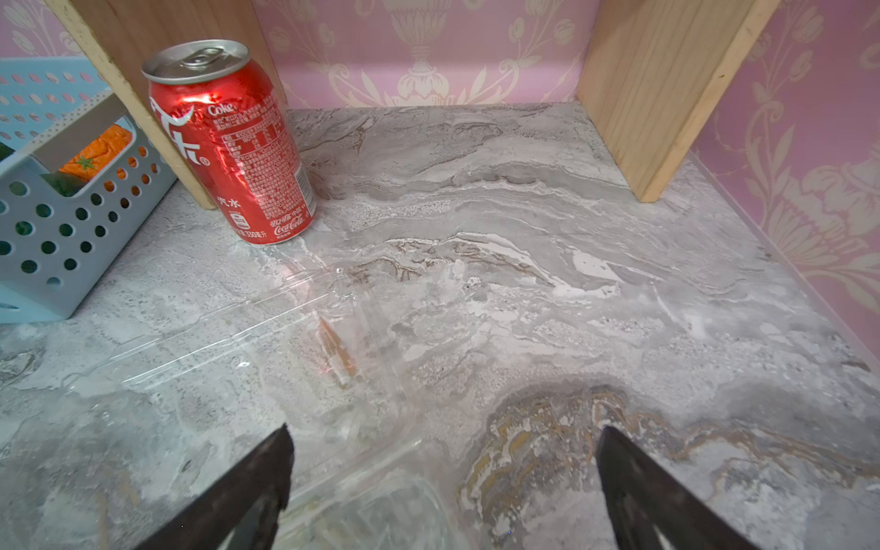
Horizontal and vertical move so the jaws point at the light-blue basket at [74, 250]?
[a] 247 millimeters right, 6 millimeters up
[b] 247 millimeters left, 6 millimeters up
b
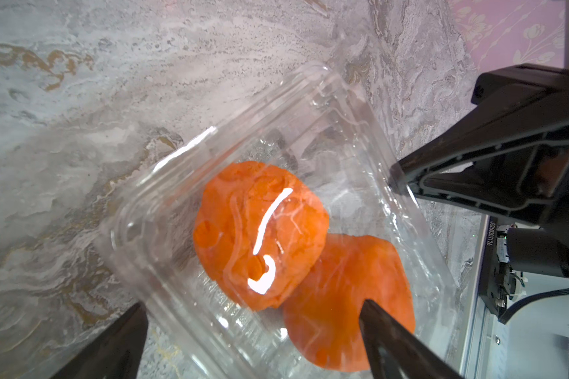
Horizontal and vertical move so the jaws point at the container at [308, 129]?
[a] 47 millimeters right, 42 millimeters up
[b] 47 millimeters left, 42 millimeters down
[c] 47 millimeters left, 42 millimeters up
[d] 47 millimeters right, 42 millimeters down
a
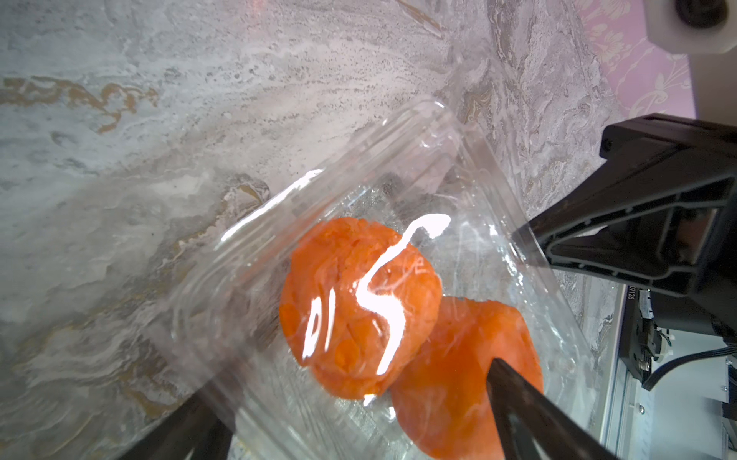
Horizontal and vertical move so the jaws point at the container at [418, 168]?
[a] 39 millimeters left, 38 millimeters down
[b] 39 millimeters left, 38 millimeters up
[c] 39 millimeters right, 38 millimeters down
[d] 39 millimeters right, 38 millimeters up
d
